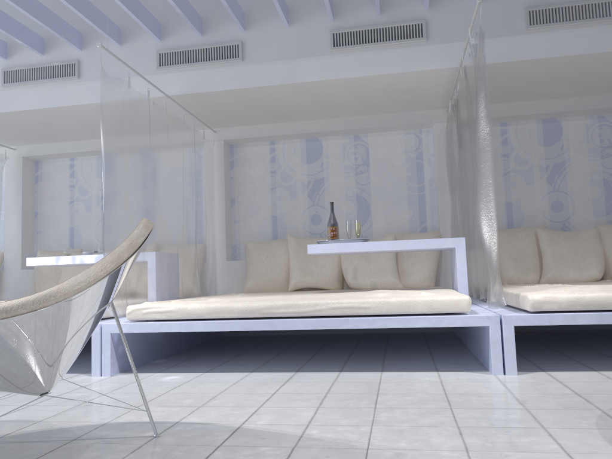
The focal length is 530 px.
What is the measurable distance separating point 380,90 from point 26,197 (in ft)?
12.6

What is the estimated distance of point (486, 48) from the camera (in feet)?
12.5

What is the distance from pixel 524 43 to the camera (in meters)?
3.76

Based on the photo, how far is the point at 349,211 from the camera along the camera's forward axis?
5.10 m

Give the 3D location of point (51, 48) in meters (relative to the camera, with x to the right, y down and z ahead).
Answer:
(-2.14, -1.52, 4.44)

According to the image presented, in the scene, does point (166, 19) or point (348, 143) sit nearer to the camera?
point (166, 19)

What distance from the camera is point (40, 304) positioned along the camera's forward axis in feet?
4.53

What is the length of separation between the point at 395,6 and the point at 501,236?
210 centimetres

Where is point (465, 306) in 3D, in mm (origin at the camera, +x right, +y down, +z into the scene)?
(825, 401, 2746)

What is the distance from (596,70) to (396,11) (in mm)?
1576

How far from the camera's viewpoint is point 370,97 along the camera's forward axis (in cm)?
443

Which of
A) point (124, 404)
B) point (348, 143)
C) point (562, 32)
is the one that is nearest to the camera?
point (124, 404)

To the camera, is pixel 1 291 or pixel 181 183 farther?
pixel 1 291

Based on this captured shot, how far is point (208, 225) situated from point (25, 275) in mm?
2116

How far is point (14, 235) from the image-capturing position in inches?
216

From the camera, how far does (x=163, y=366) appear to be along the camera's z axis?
131 inches

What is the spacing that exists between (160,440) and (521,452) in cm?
114

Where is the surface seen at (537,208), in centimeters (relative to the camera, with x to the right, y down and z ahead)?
(210, -19, 480)

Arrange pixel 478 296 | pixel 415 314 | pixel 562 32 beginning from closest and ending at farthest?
1. pixel 415 314
2. pixel 478 296
3. pixel 562 32

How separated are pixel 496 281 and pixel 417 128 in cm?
256

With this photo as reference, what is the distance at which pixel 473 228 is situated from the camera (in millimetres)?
3560

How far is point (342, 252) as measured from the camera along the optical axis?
365 centimetres

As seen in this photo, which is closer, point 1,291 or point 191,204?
point 191,204
